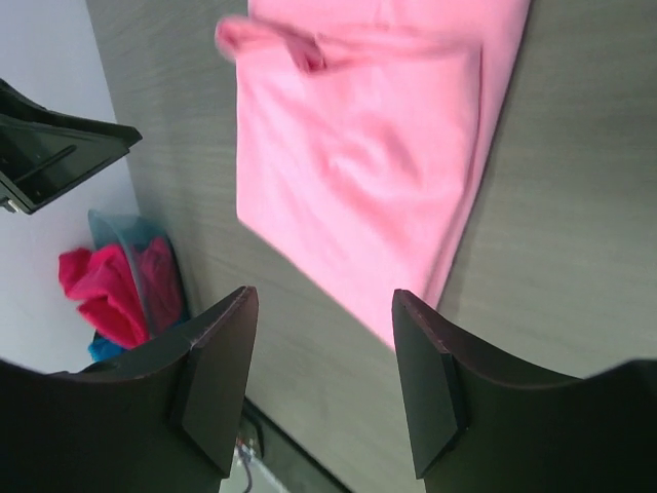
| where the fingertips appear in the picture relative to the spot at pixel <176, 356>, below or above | above |
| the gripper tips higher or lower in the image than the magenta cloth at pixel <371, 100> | lower |
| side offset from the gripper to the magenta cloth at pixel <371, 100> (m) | 0.03 right |
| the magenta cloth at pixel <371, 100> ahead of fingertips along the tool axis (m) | 0.15 |
